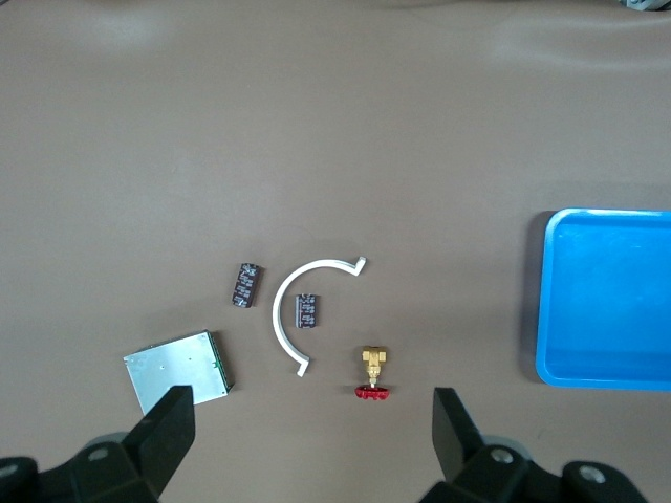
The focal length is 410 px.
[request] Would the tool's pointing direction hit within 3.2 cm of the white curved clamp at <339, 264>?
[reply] yep
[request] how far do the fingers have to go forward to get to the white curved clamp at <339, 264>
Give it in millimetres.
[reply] 431 mm
